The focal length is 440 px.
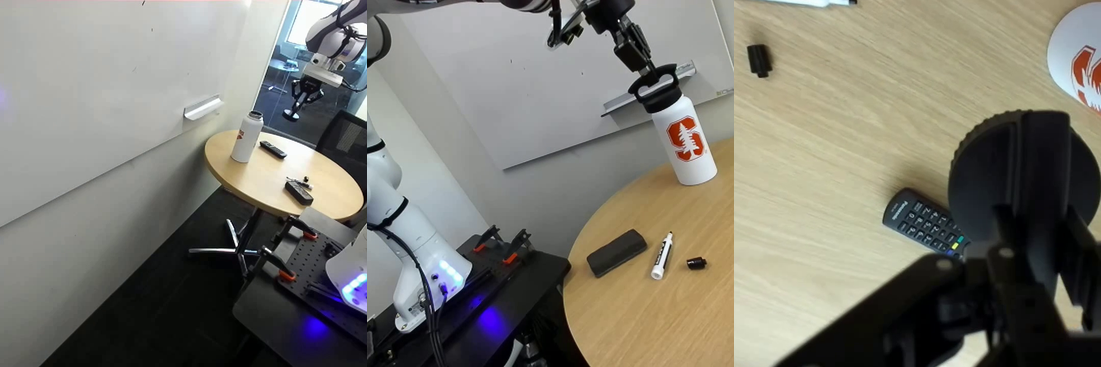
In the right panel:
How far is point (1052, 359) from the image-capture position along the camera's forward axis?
76 millimetres

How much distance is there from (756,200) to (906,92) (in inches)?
7.72

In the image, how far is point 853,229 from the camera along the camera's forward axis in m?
0.498

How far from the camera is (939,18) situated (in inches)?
15.94

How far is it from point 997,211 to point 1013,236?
23mm

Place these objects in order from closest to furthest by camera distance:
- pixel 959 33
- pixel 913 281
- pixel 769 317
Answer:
pixel 913 281 < pixel 959 33 < pixel 769 317

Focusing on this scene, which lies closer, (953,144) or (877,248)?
(953,144)

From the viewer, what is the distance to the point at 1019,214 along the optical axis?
0.152 metres

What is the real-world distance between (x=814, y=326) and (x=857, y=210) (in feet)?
0.573

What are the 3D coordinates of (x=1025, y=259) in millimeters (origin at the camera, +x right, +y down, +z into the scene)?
(31, 22, 122)

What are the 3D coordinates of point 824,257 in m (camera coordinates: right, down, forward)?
(-0.106, 0.086, 0.512)

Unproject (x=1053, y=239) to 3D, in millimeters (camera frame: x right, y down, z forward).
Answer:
(47, 19, 148)

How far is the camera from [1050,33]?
1.363 feet

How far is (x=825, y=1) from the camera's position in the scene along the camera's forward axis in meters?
0.382

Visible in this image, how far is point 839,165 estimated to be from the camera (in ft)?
1.519

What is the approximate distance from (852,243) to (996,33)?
0.275 m

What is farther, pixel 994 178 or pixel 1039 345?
pixel 994 178

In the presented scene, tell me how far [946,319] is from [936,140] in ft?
1.142

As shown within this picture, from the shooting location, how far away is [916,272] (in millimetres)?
116

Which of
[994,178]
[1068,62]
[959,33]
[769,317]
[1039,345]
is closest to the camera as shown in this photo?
[1039,345]

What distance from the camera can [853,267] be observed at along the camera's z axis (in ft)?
1.706

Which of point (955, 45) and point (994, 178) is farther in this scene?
point (955, 45)

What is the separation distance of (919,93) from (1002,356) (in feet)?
1.211
